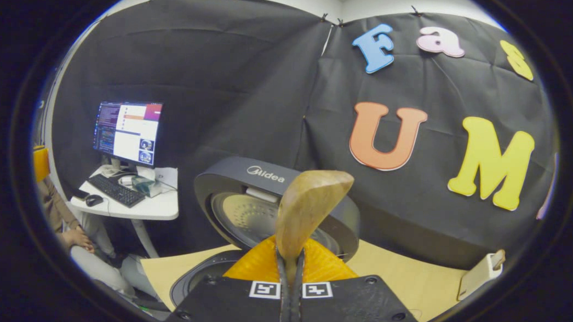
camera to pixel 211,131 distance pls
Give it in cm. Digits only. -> 103.4
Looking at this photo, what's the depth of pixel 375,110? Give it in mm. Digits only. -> 710
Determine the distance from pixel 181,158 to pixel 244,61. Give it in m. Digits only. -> 0.786
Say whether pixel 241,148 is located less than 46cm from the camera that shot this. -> no
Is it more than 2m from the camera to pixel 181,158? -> no
